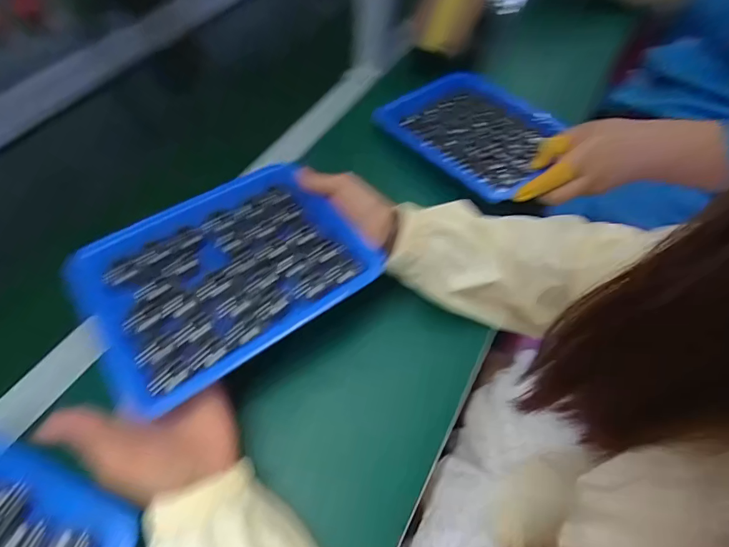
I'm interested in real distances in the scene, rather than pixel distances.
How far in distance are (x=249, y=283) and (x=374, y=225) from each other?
119 mm

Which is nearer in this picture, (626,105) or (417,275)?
(417,275)

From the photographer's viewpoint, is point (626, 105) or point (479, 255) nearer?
point (479, 255)

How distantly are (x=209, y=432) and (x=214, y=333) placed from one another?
0.07 m

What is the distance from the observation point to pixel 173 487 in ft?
0.86

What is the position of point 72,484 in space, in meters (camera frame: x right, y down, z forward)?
(-0.190, 0.137, 0.262)

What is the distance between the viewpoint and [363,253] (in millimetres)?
358

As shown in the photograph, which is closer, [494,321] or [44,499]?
[44,499]

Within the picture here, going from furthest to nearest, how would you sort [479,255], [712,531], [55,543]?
[479,255] → [55,543] → [712,531]

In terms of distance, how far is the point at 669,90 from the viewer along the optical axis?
0.64 metres

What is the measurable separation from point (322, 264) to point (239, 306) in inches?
3.13

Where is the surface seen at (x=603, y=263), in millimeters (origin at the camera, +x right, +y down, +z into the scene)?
(212, -9, 357)

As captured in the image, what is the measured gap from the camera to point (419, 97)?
0.55 meters

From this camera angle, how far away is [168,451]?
267 mm

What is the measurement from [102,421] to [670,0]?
50.44 inches

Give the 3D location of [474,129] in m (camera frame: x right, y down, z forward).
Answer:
(0.145, -0.190, 0.532)

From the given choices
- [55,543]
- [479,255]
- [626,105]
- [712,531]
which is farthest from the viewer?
[626,105]

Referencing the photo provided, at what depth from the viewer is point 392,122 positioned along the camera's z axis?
53.1 cm

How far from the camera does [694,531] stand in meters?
0.20

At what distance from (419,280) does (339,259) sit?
0.253ft

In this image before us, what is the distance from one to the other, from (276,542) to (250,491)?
3.7 centimetres

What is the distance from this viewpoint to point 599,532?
0.25 meters

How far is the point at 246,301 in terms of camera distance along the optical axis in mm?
337
